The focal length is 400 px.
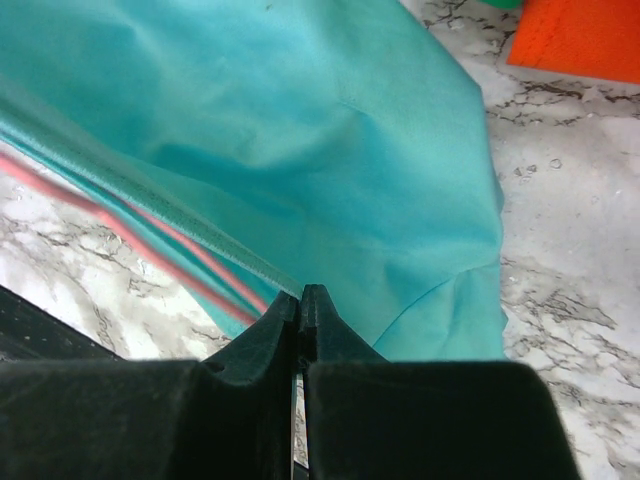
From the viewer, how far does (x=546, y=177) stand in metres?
0.215

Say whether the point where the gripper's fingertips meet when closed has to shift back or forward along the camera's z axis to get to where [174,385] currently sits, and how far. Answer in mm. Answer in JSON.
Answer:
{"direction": "back", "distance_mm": 116}

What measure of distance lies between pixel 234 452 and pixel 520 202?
0.221 meters

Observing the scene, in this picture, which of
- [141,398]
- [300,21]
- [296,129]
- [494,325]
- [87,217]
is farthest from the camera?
[87,217]

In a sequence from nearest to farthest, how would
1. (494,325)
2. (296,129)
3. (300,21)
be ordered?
(300,21)
(296,129)
(494,325)

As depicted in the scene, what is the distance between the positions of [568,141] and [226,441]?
0.232m

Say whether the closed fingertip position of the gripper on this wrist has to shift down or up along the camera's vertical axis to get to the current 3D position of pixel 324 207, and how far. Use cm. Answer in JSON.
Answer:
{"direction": "up", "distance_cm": 3.7}

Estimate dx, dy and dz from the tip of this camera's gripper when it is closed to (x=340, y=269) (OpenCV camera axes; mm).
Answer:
(17, -2, 75)

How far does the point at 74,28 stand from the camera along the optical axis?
20.2 centimetres

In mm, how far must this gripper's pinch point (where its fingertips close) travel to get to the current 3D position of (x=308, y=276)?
72

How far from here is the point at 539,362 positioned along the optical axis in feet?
0.789

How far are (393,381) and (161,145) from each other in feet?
0.708

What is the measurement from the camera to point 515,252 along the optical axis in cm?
22.9

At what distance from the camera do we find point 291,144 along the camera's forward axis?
0.202 metres

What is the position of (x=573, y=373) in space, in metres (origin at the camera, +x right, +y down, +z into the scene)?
(0.153, 0.080, 0.237)

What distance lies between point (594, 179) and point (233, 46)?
0.660 feet

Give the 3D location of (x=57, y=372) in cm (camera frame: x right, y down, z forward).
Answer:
(-2.3, 1.1, 3.4)

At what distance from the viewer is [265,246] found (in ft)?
0.710

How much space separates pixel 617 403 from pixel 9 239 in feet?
1.504

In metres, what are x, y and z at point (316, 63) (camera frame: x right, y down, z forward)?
(-0.002, -0.082, 0.180)

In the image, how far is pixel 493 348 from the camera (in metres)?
0.233

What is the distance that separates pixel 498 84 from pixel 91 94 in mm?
221

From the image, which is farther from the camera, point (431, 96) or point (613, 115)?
point (613, 115)

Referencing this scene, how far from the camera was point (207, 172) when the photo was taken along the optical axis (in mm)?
216

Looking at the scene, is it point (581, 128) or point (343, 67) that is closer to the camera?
point (343, 67)

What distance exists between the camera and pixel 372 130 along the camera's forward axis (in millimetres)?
188

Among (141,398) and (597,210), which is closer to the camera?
(141,398)
